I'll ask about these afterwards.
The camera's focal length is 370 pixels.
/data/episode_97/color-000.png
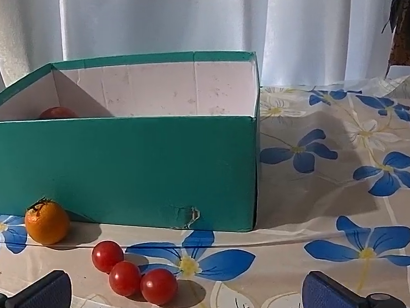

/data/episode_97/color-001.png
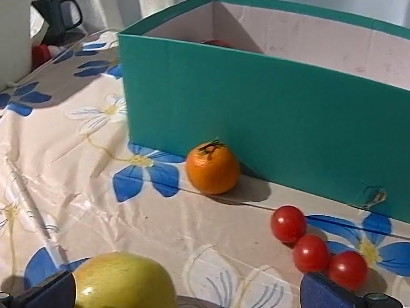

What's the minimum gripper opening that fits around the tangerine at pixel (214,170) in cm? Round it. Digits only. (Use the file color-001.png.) 4
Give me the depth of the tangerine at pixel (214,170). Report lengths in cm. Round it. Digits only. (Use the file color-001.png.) 27
